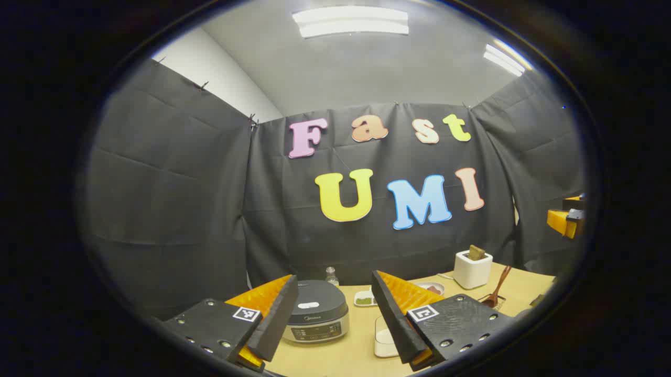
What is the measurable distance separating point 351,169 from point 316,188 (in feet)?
0.825

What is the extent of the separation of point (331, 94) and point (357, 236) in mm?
2710

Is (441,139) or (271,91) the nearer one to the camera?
(441,139)

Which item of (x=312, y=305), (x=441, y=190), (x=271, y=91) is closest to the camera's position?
(x=312, y=305)

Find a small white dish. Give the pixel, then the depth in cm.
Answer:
(365, 298), 64.0 cm

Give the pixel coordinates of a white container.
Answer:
[384, 340]

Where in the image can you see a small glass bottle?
[331, 275]

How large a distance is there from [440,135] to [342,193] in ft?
2.773

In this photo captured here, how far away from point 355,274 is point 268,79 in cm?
318.0

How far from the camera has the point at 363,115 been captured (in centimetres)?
115.6

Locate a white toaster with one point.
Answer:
(472, 268)

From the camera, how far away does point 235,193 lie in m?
1.026

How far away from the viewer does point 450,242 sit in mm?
795

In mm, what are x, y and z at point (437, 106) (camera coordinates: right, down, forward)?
(833, -793, 1018)

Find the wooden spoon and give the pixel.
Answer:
(493, 297)

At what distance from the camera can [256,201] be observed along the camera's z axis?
1.067 m

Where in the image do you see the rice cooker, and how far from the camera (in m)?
(317, 311), 0.283 m

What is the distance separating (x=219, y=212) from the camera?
852 mm

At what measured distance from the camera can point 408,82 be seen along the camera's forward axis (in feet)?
6.367

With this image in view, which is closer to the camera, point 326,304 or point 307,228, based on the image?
point 326,304

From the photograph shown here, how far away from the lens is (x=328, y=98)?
2.576 meters

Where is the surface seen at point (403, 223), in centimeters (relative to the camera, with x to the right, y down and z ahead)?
(38.9, 21.0, 88.6)

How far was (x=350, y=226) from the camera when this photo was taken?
3.089ft
